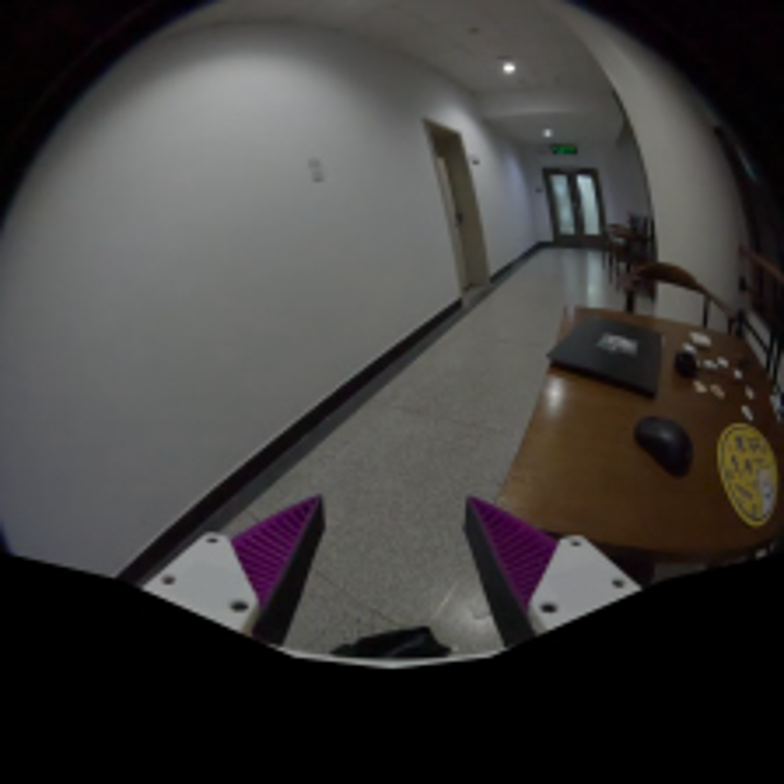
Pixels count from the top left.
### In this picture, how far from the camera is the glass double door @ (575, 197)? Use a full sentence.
Along the camera's viewing axis, the glass double door @ (575, 197) is 484.7 cm out.

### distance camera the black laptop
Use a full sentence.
In camera coordinates, the black laptop has a depth of 46.5 cm.

